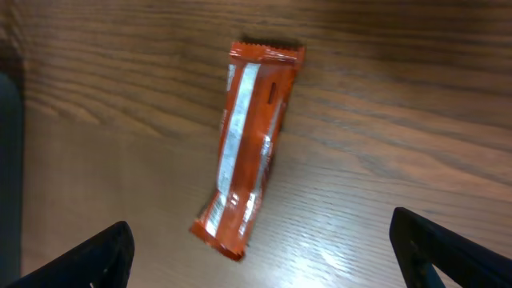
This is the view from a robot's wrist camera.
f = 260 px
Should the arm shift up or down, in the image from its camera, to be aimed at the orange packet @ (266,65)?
Up
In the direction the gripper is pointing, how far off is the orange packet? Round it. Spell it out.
Eleven centimetres
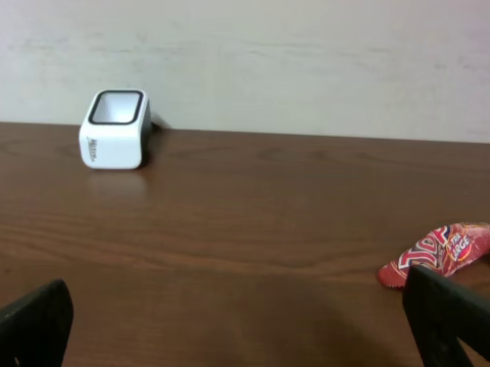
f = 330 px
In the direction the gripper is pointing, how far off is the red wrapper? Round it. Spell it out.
Twenty centimetres
